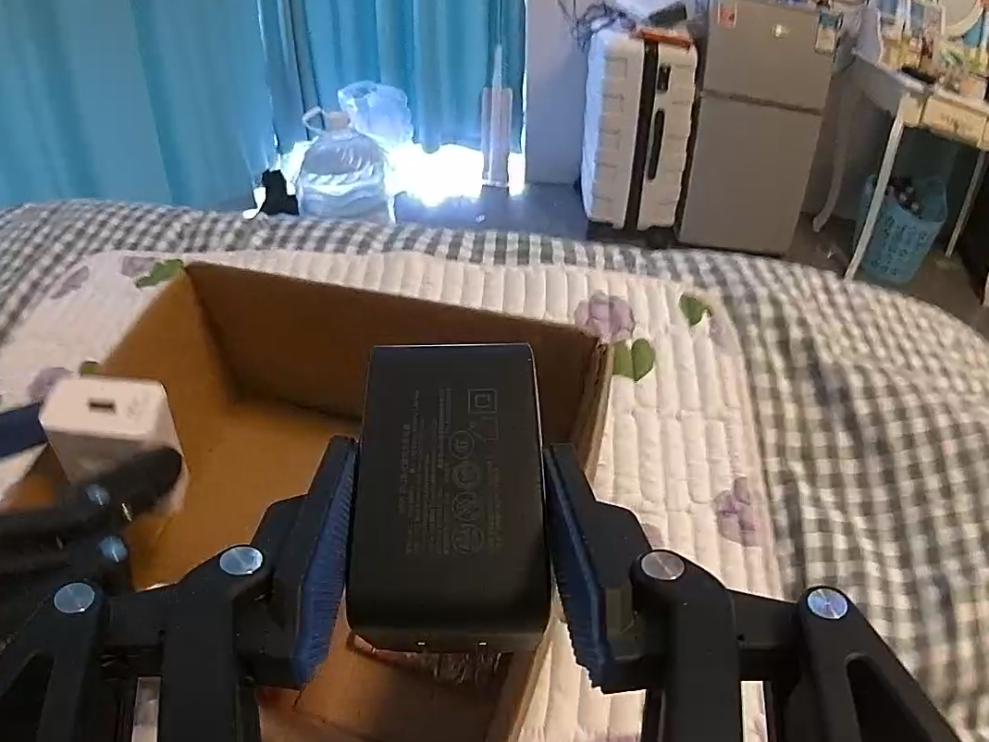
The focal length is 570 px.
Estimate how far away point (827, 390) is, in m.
0.318
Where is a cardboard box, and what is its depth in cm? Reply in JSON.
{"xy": [259, 363], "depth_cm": 32.1}
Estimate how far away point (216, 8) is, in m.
1.530
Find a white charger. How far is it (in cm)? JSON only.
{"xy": [100, 421], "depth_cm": 17.6}
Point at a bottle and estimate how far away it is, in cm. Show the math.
Location: (341, 179)
Endpoints: (303, 161), (386, 167)
Span in the image = √((386 − 303)² + (167 − 161)²) = 83 px
Actual span ≈ 22.7 cm
Distance = focal length × actual span ÷ span in the image = 570 × 22.7 ÷ 83 = 155.9 cm
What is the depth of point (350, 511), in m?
0.103
